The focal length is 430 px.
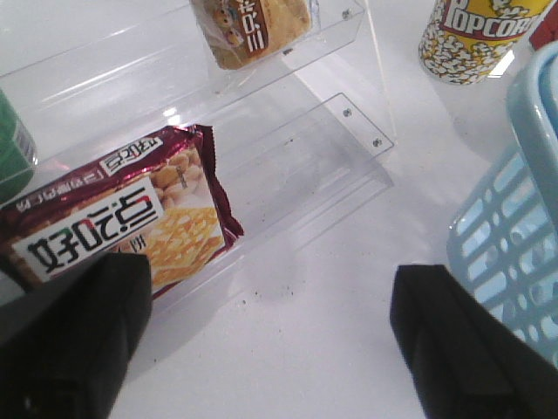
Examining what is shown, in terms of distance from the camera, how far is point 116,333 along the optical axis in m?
0.08

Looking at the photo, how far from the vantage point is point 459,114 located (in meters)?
0.47

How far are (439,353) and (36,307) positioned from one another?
75 millimetres

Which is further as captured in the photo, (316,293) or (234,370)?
(316,293)

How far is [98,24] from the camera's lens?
49.1 cm

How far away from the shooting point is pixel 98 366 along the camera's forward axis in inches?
2.93

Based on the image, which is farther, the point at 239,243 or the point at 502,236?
the point at 239,243

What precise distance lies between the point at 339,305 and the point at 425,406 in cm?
27.6

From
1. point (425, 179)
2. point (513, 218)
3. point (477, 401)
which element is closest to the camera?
point (477, 401)

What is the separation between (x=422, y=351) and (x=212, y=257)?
0.27 metres

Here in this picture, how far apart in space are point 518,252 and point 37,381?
0.29 meters

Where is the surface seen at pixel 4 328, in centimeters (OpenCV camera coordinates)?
(-4.7, 2.4, 7.3)

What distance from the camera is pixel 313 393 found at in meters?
0.32

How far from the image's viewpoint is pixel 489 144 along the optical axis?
455 millimetres

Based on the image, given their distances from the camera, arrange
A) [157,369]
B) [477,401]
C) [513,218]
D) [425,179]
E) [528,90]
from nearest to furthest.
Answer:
[477,401]
[528,90]
[513,218]
[157,369]
[425,179]

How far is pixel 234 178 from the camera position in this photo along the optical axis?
407 mm

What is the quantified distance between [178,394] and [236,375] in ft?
0.14

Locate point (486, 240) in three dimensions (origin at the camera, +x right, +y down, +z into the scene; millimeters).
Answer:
(154, 37, 321)

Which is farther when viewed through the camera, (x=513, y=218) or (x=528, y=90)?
(x=513, y=218)

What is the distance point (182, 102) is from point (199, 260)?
0.12 m

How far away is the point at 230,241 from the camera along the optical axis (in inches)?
13.91

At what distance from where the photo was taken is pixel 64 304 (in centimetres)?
8.4

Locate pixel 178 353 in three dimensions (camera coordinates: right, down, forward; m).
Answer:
(-0.077, 0.124, 0.328)
